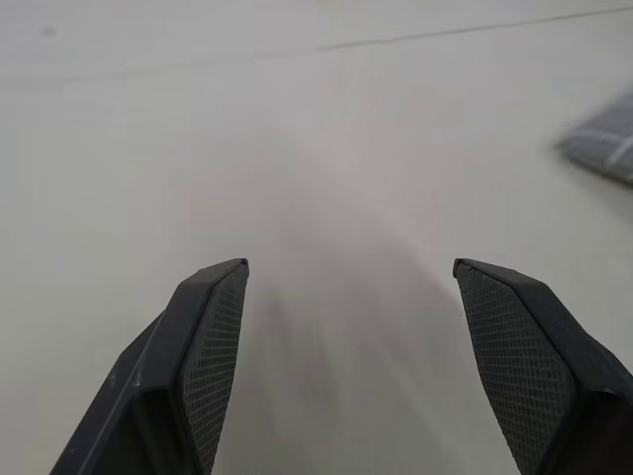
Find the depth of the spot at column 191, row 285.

Roughly 7.6 cm.

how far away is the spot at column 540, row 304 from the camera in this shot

Roughly 7.0 cm.

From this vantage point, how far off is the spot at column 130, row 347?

Roughly 6.5 cm.

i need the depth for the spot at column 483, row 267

Roughly 9.3 cm.

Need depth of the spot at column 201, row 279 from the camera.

Roughly 7.9 cm.

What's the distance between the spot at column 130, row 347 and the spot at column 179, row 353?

Roughly 1.1 cm.

